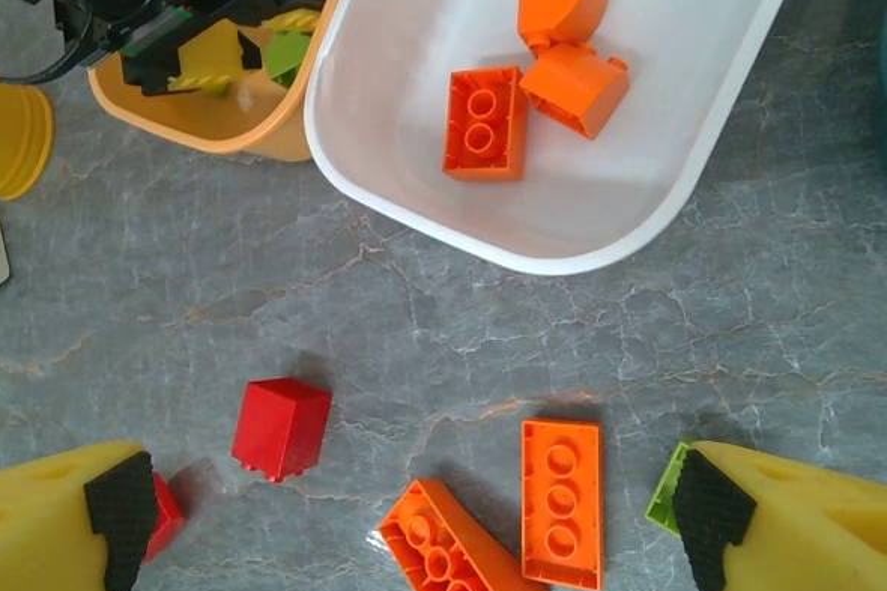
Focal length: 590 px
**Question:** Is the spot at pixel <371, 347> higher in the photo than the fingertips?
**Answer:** Yes

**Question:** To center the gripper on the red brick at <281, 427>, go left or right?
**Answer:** Left

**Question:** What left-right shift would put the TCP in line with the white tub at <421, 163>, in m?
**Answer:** Right 0.004 meters

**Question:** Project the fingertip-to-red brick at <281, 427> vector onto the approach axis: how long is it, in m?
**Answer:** 0.145 meters

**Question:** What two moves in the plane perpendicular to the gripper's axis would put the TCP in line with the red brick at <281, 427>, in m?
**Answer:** Left 0.063 meters, then down 0.127 meters

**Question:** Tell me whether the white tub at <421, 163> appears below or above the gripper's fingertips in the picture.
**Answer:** Above

